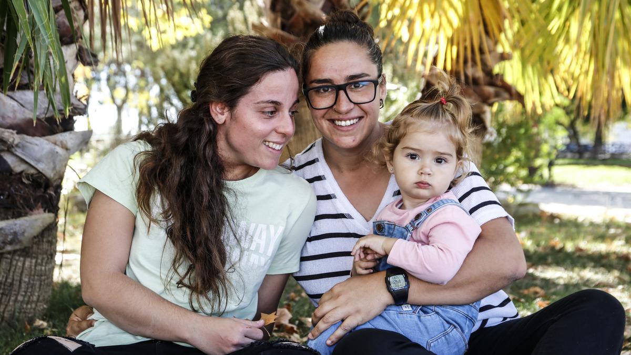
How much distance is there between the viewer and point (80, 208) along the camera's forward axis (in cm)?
1005

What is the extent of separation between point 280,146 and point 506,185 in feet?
40.3

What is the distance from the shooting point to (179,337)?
2.25 m

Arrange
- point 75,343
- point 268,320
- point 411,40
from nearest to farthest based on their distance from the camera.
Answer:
1. point 75,343
2. point 268,320
3. point 411,40

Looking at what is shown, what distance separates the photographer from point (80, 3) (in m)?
3.53

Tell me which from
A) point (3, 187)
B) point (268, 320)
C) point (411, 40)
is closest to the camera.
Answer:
point (268, 320)

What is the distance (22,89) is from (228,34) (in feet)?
4.03

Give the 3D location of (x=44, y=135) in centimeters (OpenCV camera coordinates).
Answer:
(-144, -22, 329)

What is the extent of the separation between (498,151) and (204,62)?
26.4 ft

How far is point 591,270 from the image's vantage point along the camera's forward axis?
606 centimetres

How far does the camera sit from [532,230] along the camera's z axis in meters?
8.55

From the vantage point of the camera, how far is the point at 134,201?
2354 mm

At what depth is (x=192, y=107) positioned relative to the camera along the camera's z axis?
2.57m

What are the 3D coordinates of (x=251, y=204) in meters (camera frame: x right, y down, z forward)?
(-0.26, 0.11, 2.53)

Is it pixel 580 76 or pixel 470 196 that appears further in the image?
pixel 580 76

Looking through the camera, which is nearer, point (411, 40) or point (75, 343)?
point (75, 343)

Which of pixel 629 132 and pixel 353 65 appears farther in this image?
pixel 629 132

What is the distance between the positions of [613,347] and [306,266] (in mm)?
1241

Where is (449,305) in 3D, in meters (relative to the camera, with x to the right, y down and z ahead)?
(0.50, 0.48, 2.31)

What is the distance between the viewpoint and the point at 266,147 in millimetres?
2473

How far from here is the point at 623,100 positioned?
17.0 m

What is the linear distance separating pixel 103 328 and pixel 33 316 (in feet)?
5.13

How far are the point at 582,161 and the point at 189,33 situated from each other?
72.0 feet
